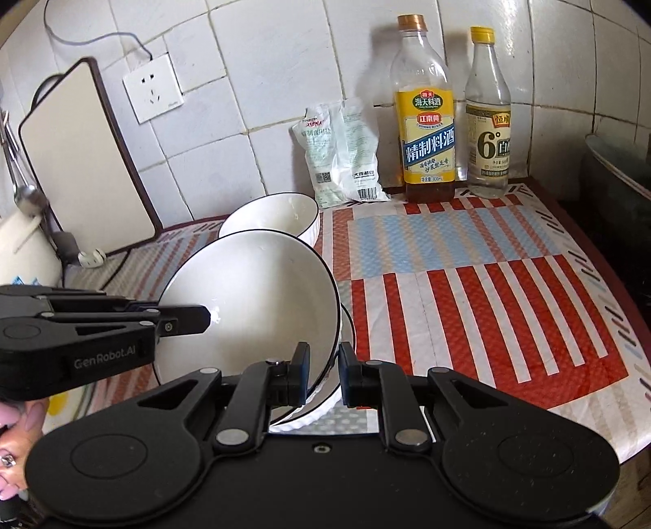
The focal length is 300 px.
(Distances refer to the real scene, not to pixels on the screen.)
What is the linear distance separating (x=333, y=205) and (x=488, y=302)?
259mm

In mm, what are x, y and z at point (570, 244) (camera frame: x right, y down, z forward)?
(318, -48, 288)

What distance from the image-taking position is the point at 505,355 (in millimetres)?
220

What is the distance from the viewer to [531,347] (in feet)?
0.714

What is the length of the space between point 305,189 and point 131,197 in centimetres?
30.2

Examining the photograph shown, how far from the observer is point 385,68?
1.093 feet

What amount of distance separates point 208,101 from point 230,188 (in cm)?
15.4

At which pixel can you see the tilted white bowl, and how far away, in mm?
[252, 301], 182 mm

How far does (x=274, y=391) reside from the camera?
9.1cm

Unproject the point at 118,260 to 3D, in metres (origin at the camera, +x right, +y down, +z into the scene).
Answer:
(-0.386, -0.041, 0.486)

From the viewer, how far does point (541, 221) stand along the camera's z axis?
328 millimetres

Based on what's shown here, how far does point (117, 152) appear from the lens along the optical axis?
38.0cm

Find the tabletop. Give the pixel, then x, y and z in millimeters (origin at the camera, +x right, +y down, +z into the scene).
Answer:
(488, 285), at (173, 3, 279)

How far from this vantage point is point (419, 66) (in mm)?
292

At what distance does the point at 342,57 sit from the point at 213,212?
33.7 cm

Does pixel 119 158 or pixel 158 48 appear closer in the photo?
pixel 158 48

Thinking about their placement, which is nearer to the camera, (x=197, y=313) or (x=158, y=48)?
(x=197, y=313)

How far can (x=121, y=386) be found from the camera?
278 millimetres
